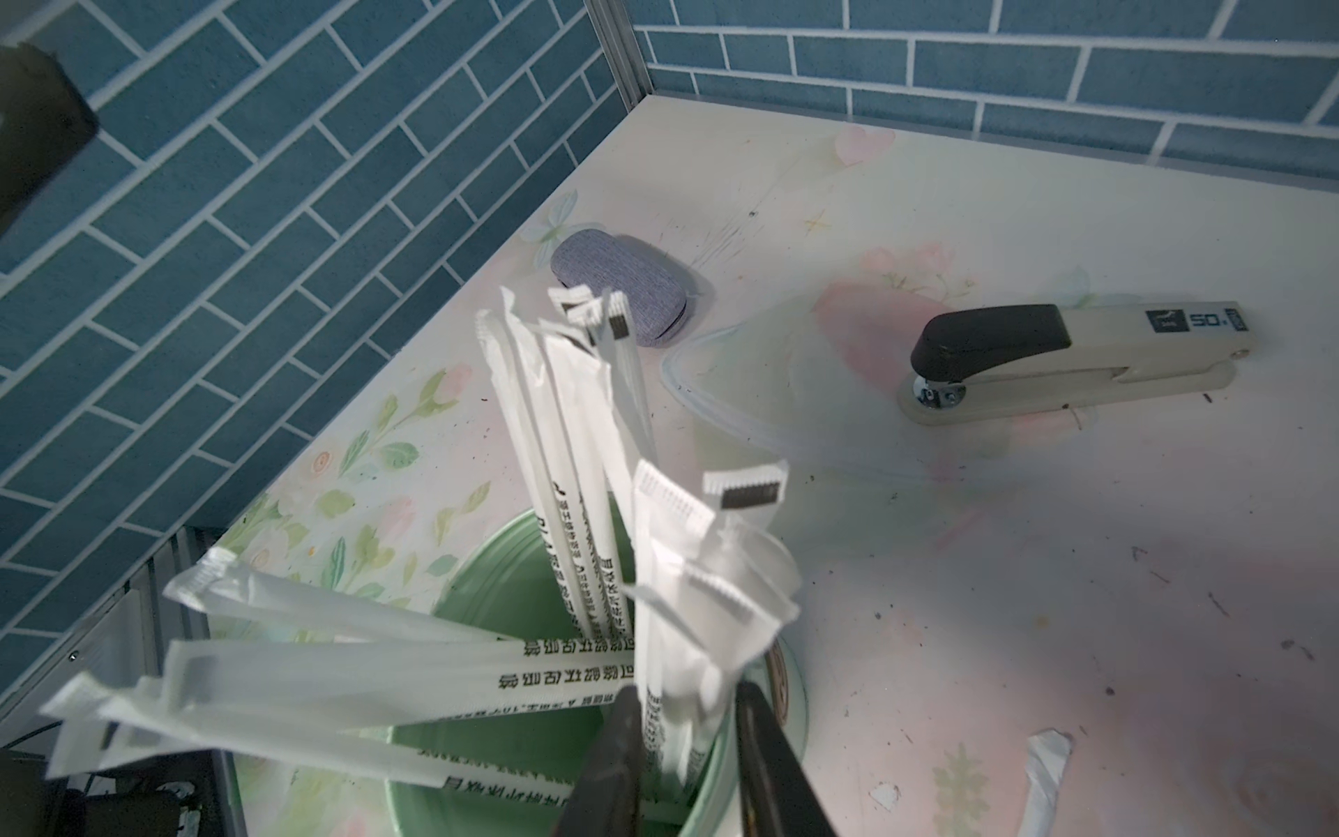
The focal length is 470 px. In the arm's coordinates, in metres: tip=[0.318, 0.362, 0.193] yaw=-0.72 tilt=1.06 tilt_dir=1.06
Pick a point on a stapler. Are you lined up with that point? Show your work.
Stapler: at (1001, 361)
Where the gripper would land if lowered straight down: (798, 736)
Gap right in the picture ≈ 0.128 m
Gap up in the picture ≈ 0.154 m
Picture right, in the arm's axes = (cos(yaw), sin(yaw)) = (cos(-0.72), sin(-0.72)) = (0.752, -0.659)
Picture up, in the arm's axes = (-sin(yaw), cos(yaw)) = (0.659, 0.752)
Move = gap right · picture right + gap up · picture up = 0.128 · (0.752, -0.659) + 0.154 · (0.659, 0.752) = (0.198, 0.031) m
Target = tip + move = (0.318, 0.362) + (0.198, 0.031) = (0.516, 0.393) m
Distance to move = √(0.198² + 0.031²) = 0.200 m
Lined up (within 0.02 m)? 0.200 ≥ 0.02, so no
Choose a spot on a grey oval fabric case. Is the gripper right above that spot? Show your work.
Grey oval fabric case: at (593, 259)
Where the gripper would land if lowered straight down: (798, 736)
Gap right in the picture ≈ -0.128 m
Gap up in the picture ≈ 0.333 m
Picture right, in the arm's axes = (cos(yaw), sin(yaw)) = (cos(-0.72), sin(-0.72)) = (0.752, -0.659)
Picture up, in the arm's axes = (-sin(yaw), cos(yaw)) = (0.659, 0.752)
Move = gap right · picture right + gap up · picture up = -0.128 · (0.752, -0.659) + 0.333 · (0.659, 0.752) = (0.123, 0.335) m
Target = tip + move = (0.318, 0.362) + (0.123, 0.335) = (0.441, 0.697) m
Distance to move = √(0.123² + 0.335²) = 0.357 m
Lined up (within 0.02 m)? 0.357 ≥ 0.02, so no
